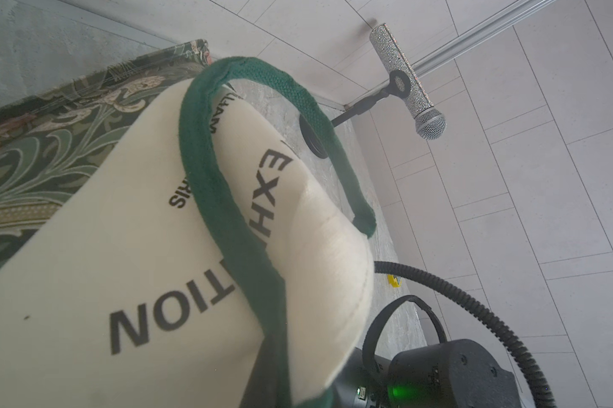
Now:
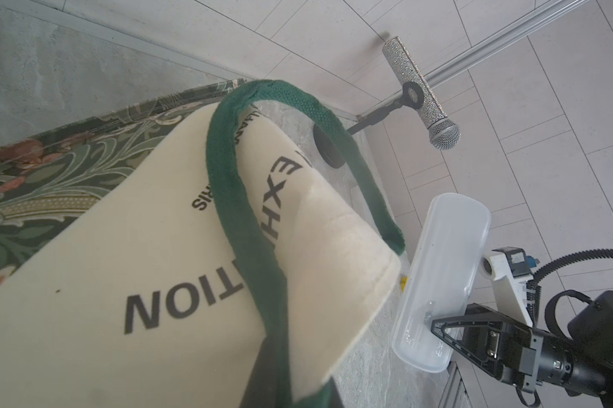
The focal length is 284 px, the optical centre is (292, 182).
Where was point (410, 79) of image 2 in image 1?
[397, 67]
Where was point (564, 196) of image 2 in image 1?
[545, 185]
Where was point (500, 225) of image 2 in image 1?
[484, 214]
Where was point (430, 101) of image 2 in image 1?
[417, 90]
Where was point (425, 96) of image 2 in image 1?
[412, 85]
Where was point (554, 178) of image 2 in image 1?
[536, 167]
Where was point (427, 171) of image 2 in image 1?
[413, 161]
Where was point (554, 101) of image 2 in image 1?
[537, 91]
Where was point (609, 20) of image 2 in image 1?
[592, 11]
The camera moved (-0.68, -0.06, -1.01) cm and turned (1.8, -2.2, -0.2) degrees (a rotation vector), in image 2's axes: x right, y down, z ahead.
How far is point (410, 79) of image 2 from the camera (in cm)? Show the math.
Match in image 1: (397, 67)
Lens distortion: small, but non-square pixels can throw off triangulation
Depth by eye ≈ 53.4 cm
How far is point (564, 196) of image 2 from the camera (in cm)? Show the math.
Match in image 1: (545, 185)
Lens distortion: small
With the camera's turn undone = (545, 185) rotated by (-1.8, 2.2, 0.2) degrees = (565, 195)
Parallax in x = 565 - 564 = 1 px, too small to triangulate
Depth by eye ≈ 64.8 cm
